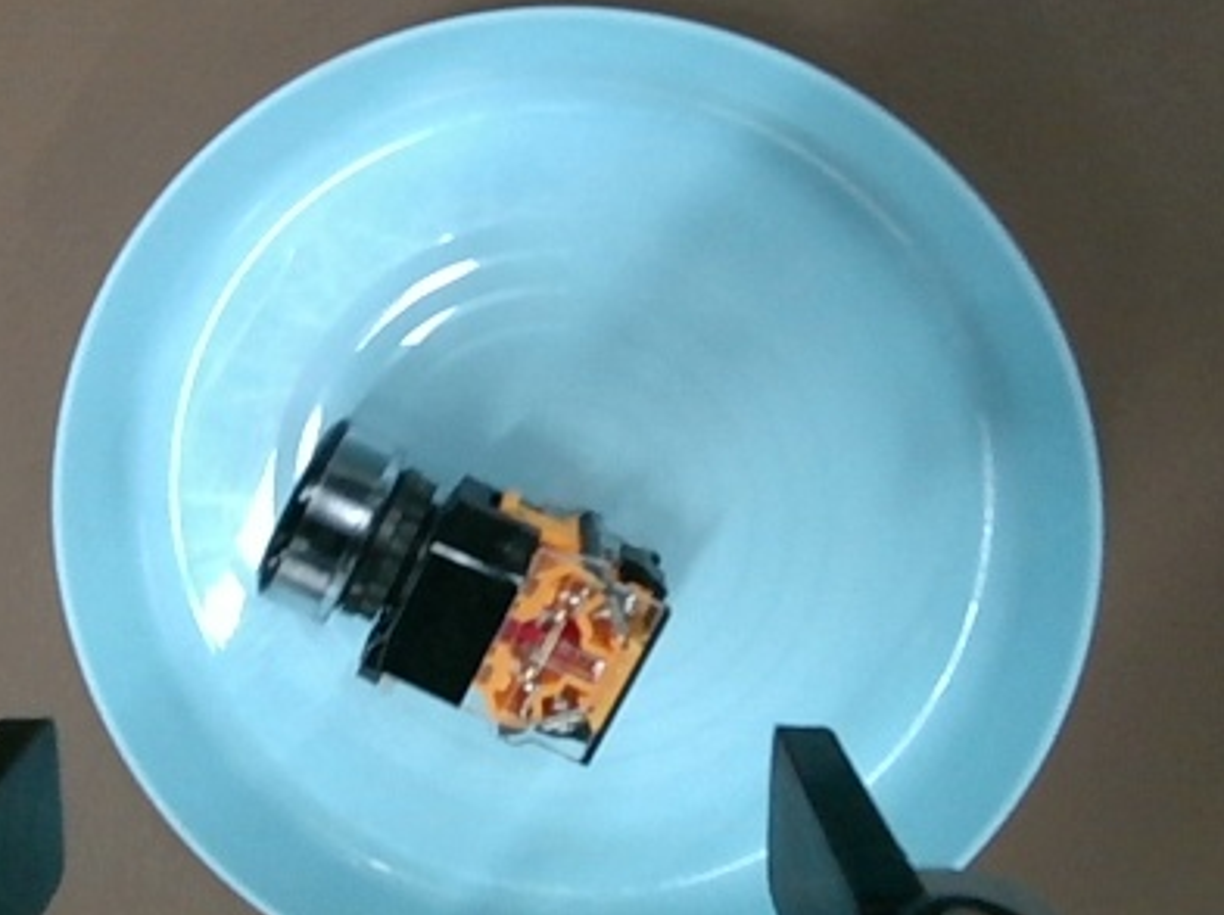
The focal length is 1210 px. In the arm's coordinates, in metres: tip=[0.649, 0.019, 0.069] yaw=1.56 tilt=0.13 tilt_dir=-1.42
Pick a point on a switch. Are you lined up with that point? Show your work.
Switch: at (465, 605)
Spot straight below the gripper: (458, 677)
Offset right in the picture: about 0.001 m
Offset up in the picture: about 0.012 m
Picture right, in the arm's axes = (cos(yaw), sin(yaw)) = (cos(1.56), sin(1.56)) = (0.011, 1.000)
Picture up, in the arm's axes = (-sin(yaw), cos(yaw)) = (-1.000, 0.011)
Move = offset right * picture right + offset up * picture up = 0.001 * (0.011, 1.000) + 0.012 * (-1.000, 0.011) = (-0.012, 0.001) m
Goal = tip + move = (0.649, 0.019) + (-0.012, 0.001) = (0.637, 0.020) m
Distance to move = sqrt((-0.012)^2 + 0.001^2) = 0.012 m
Lined up (within 0.02 m)? 0.012 < 0.02, so yes
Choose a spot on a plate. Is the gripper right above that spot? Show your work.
Plate: at (889, 290)
Spot straight below the gripper: (458, 677)
Offset right in the picture: about 0.074 m
Offset up in the picture: about 0.063 m
Picture right, in the arm's axes = (cos(yaw), sin(yaw)) = (cos(1.56), sin(1.56)) = (0.011, 1.000)
Picture up, in the arm's axes = (-sin(yaw), cos(yaw)) = (-1.000, 0.011)
Move = offset right * picture right + offset up * picture up = 0.074 * (0.011, 1.000) + 0.063 * (-1.000, 0.011) = (-0.062, 0.075) m
Goal = tip + move = (0.649, 0.019) + (-0.062, 0.075) = (0.587, 0.094) m
Distance to move = sqrt((-0.062)^2 + 0.075^2) = 0.097 m
Lined up (within 0.02 m)? 0.097 >= 0.02, so no
